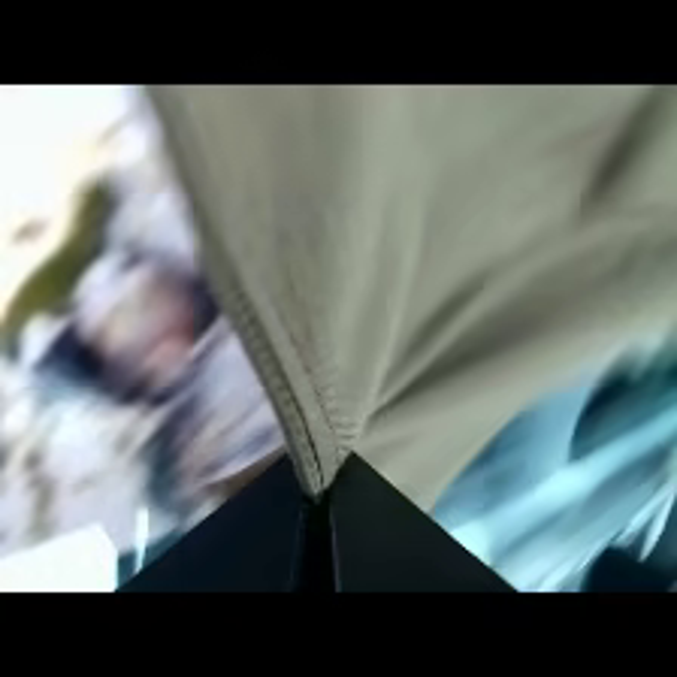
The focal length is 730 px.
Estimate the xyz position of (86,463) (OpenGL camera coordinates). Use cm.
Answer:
(-8.2, -4.1, -26.0)

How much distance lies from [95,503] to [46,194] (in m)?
0.119

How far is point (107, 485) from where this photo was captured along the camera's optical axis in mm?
270

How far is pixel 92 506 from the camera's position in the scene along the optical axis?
0.271m

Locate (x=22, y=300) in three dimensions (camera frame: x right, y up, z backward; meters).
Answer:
(-0.089, 0.015, -0.221)

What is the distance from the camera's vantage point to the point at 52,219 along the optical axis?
8.49 inches

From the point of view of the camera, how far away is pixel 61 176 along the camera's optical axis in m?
0.212

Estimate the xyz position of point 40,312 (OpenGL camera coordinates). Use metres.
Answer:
(-0.085, 0.012, -0.226)

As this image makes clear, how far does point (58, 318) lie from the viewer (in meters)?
0.230

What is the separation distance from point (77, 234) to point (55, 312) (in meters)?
0.026

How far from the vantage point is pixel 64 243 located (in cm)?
22.1

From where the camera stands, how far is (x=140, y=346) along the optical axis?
253 mm

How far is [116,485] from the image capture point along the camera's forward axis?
0.894 ft

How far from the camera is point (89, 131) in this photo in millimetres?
212
